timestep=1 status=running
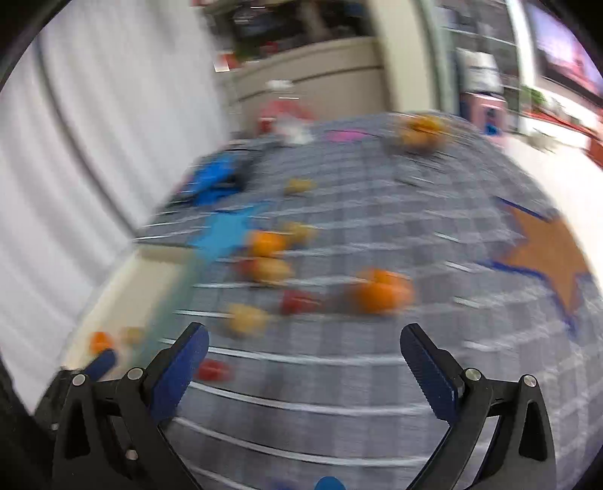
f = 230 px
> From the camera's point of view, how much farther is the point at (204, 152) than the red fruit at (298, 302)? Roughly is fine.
109 centimetres
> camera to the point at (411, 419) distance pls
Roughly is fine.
11 centimetres
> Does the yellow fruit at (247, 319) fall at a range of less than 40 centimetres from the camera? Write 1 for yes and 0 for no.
1
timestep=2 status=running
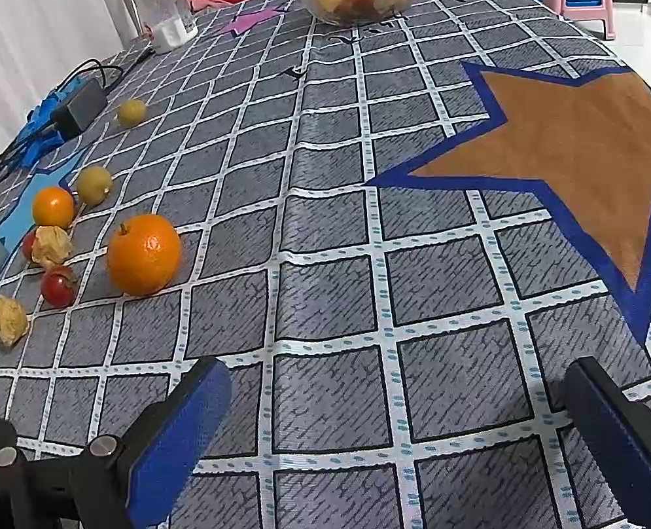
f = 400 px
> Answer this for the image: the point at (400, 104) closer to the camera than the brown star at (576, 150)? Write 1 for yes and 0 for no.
0
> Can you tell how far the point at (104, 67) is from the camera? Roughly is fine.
50 centimetres
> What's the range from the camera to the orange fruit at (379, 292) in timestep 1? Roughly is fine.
16 centimetres
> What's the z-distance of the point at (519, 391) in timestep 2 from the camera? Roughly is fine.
11 centimetres
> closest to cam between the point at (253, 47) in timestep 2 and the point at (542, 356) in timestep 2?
the point at (542, 356) in timestep 2
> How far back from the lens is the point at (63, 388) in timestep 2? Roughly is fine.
16 centimetres
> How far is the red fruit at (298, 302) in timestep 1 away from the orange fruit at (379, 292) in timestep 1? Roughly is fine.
7 centimetres
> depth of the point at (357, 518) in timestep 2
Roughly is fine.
10 centimetres
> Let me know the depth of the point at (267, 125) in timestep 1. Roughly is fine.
117 centimetres
